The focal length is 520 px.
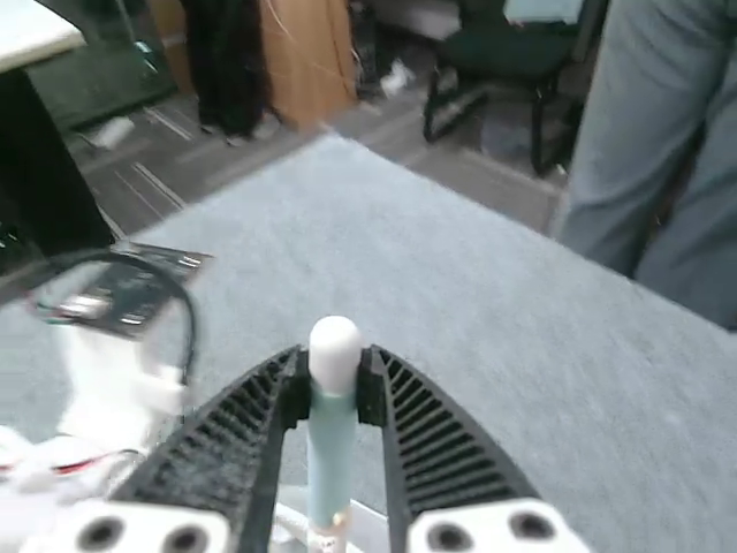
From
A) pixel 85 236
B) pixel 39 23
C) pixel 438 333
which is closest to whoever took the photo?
pixel 438 333

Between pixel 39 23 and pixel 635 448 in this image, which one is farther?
pixel 39 23

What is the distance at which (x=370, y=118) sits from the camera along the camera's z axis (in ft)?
6.189

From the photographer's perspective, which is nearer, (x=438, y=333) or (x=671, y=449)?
(x=671, y=449)

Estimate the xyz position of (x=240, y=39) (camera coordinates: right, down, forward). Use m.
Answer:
(-0.390, -0.736, 1.670)

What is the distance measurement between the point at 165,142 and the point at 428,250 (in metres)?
1.661

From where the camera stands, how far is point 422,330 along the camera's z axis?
0.472 m

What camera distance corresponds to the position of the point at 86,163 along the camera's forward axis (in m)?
1.874

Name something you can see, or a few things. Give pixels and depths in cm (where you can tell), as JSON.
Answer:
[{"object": "grey bench", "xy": [484, 298], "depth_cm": 49.0}, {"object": "pale teal pen", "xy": [329, 444]}]

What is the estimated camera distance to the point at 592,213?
82.4 cm

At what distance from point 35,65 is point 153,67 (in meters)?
1.239

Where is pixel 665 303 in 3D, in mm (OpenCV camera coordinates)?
(269, 29, 467)

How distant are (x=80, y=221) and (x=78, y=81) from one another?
42.61 inches

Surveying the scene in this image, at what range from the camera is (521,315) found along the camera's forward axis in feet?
1.555

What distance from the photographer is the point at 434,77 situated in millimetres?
1660

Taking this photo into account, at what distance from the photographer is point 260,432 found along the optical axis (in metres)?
0.098

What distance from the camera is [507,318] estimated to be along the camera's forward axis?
18.61 inches

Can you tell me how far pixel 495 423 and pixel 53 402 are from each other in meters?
0.376
